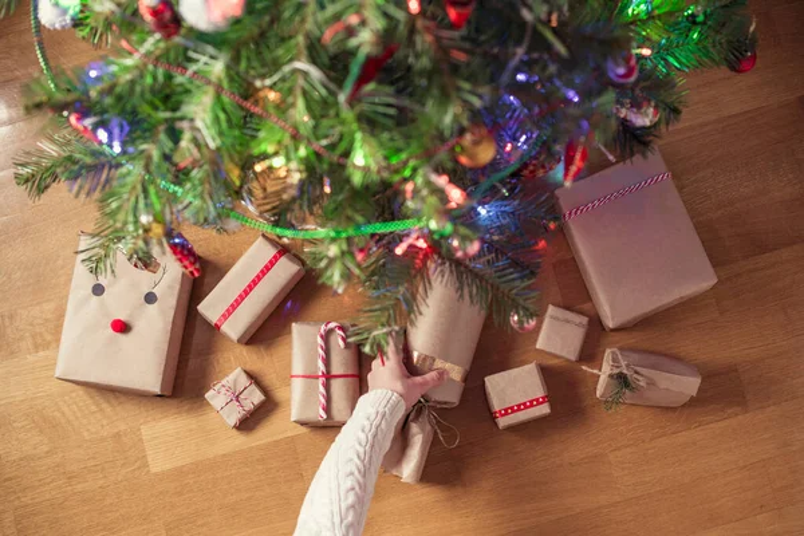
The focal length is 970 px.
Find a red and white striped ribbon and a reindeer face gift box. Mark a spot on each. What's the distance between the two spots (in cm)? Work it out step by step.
Red and white striped ribbon: pixel (614, 196), depth ≈ 182.0 cm
Reindeer face gift box: pixel (125, 326), depth ≈ 185.4 cm
Gap across the image ≈ 96.4 cm
Depth gap = 185.4 - 182.0 = 3.4 cm
Total distance = √(gap across the image² + depth gap²) = √(96.4² + 3.4²) = 96.5 cm
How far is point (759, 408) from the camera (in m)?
1.916
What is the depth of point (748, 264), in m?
1.940
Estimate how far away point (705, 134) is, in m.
1.961
